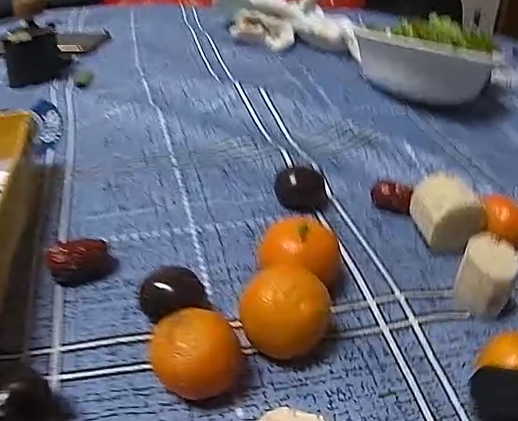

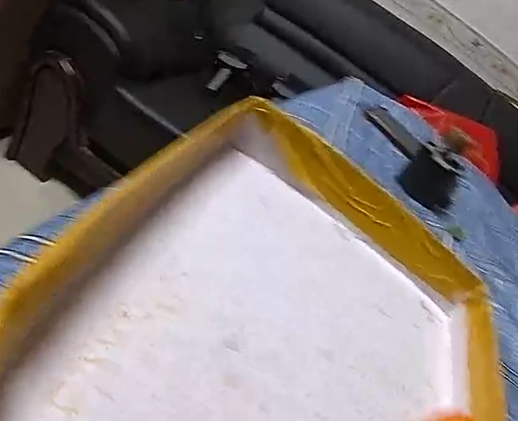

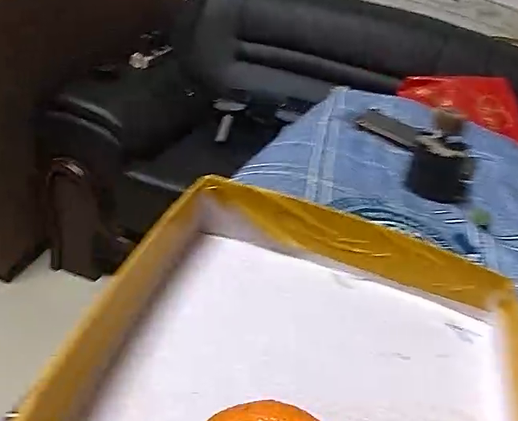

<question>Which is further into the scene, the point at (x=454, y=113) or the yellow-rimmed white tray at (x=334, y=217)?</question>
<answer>point at (x=454, y=113)</answer>
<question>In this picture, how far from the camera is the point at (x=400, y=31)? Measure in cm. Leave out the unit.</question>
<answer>143.6</answer>
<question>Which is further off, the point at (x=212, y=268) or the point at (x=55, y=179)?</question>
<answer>point at (x=55, y=179)</answer>
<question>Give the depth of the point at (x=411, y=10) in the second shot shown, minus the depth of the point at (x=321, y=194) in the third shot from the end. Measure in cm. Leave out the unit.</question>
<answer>136.2</answer>
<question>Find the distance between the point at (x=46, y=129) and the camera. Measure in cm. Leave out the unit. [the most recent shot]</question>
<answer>125.7</answer>
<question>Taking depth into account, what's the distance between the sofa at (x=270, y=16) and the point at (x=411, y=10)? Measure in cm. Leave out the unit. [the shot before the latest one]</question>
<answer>52.3</answer>
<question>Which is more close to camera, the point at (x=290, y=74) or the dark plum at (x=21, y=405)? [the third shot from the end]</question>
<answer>dark plum at (x=21, y=405)</answer>
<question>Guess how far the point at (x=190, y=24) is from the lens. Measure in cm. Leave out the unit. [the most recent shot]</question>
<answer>159.3</answer>
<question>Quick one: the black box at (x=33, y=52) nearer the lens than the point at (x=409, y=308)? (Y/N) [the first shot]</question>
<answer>N</answer>
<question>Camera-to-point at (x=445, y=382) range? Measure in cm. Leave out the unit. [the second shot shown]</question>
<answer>29.8</answer>
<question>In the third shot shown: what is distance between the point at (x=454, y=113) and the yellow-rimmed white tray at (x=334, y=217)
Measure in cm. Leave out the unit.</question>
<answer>23.1</answer>
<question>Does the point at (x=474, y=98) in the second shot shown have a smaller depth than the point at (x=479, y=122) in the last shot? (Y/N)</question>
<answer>N</answer>
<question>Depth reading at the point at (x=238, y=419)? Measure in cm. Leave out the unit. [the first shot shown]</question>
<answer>16.4</answer>
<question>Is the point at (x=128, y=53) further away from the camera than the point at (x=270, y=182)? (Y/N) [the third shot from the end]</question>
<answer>Y</answer>
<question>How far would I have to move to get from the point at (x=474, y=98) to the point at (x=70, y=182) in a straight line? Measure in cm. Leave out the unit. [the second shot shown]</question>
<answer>127.9</answer>
